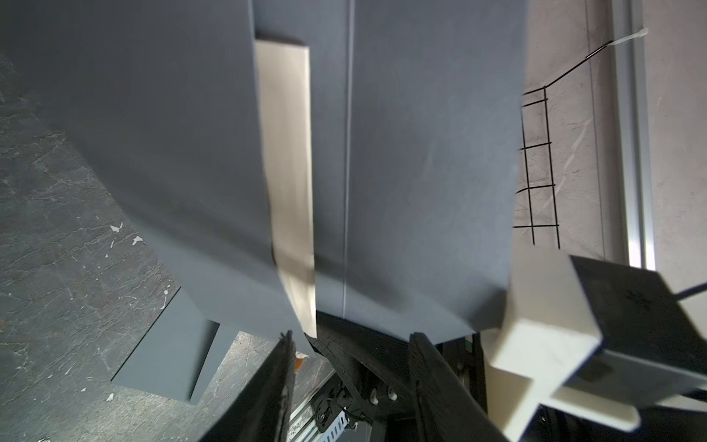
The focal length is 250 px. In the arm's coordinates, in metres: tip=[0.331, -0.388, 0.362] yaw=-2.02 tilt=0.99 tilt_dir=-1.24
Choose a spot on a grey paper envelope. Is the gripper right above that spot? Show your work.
Grey paper envelope: at (420, 153)
Where the gripper would land: (161, 283)
Gap right in the picture ≈ -0.025 m (measured in the arm's xy plane; from this camera angle, the point appears right of the landing spot)
Gap up in the picture ≈ 0.056 m
Picture right, in the arm's axes = (cos(yaw), sin(yaw)) = (cos(-2.02), sin(-2.02)) = (-0.434, -0.901)
Picture up, in the arm's axes = (-sin(yaw), cos(yaw)) = (0.901, -0.434)
Move = gap right · picture right + gap up · picture up = -0.025 · (-0.434, -0.901) + 0.056 · (0.901, -0.434) = (0.061, -0.002) m
Target = tip + move = (0.331, -0.388) + (0.061, -0.002) = (0.392, -0.390) m
Distance to move = √(0.061² + (-0.002)²) = 0.061 m
Lined up (within 0.02 m)? 0.061 ≥ 0.02, so no
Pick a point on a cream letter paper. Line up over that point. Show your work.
Cream letter paper: at (286, 153)
Where the gripper would land: (161, 283)
Gap right in the picture ≈ -0.041 m (measured in the arm's xy plane; from this camera angle, the point appears right of the landing spot)
Gap up in the picture ≈ 0.059 m
Picture right, in the arm's axes = (cos(yaw), sin(yaw)) = (cos(-2.02), sin(-2.02)) = (-0.434, -0.901)
Picture up, in the arm's axes = (-sin(yaw), cos(yaw)) = (0.901, -0.434)
Move = gap right · picture right + gap up · picture up = -0.041 · (-0.434, -0.901) + 0.059 · (0.901, -0.434) = (0.071, 0.011) m
Target = tip + move = (0.331, -0.388) + (0.071, 0.011) = (0.402, -0.377) m
Distance to move = √(0.071² + 0.011²) = 0.072 m
Lined up before the move (within 0.02 m)? 0.072 ≥ 0.02, so no
